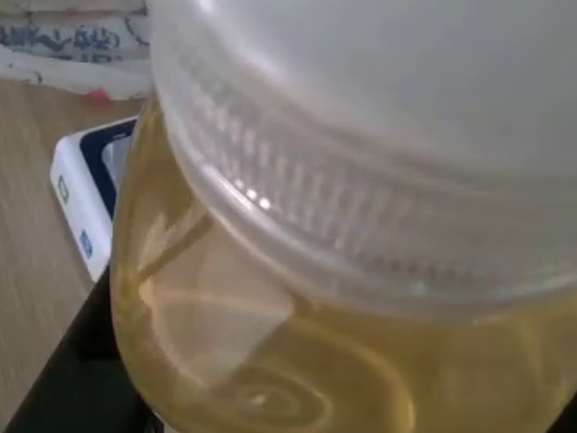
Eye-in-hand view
how far away is the point at x=78, y=247 from the camera in this shot
A) 128 cm B) 240 cm C) 69 cm D) 37 cm
D
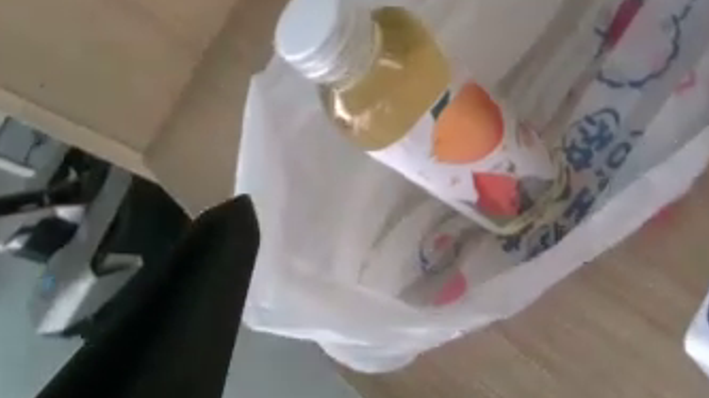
how far away is the point at x=41, y=245 from the camera in this shot
A) 962 cm B) 220 cm C) 460 cm
B
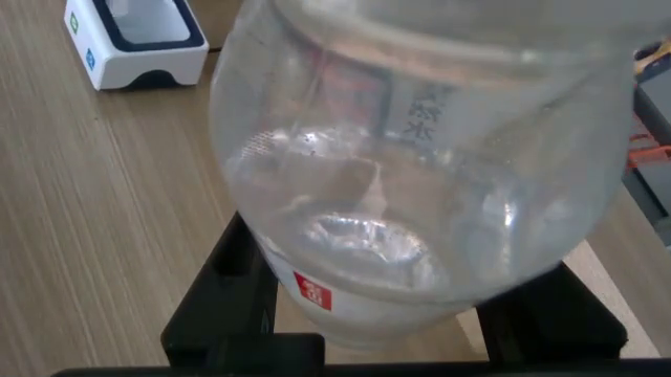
how far away is the point at x=105, y=324 from the camera in this shot
A) 28 cm B) 56 cm
A
